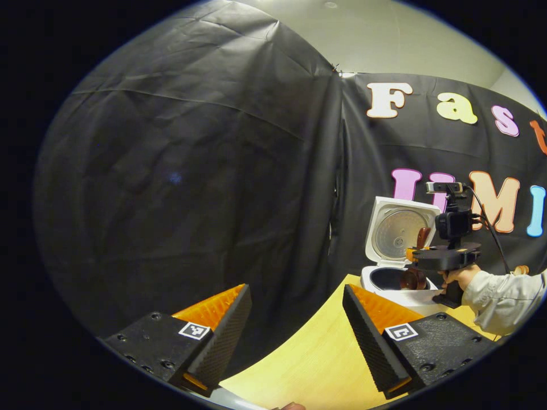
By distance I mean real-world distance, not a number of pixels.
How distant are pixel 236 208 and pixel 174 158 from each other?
0.216m

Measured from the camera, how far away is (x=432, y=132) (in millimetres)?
588

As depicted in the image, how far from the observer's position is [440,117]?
534mm

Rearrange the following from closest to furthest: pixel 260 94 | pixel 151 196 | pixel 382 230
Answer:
pixel 151 196
pixel 260 94
pixel 382 230

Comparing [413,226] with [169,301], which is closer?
[169,301]

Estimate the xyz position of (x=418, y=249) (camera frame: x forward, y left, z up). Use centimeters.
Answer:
(28.5, -30.3, -10.8)

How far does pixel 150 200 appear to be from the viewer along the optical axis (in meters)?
0.292

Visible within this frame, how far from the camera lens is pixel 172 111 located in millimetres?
280

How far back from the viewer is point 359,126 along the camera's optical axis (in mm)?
885

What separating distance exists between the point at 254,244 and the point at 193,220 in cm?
23.3

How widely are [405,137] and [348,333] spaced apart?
3.345 feet

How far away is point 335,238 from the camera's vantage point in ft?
3.137

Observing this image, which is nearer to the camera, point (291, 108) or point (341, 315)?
point (341, 315)

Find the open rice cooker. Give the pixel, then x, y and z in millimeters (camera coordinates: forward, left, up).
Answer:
(395, 277), at (469, -402, -281)

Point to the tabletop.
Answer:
[317, 359]

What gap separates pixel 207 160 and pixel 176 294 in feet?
1.171

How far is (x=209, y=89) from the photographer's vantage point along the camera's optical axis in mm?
318

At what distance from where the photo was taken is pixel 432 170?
0.617m

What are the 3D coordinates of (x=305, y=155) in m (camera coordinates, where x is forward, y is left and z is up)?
(0.725, -0.130, 0.234)
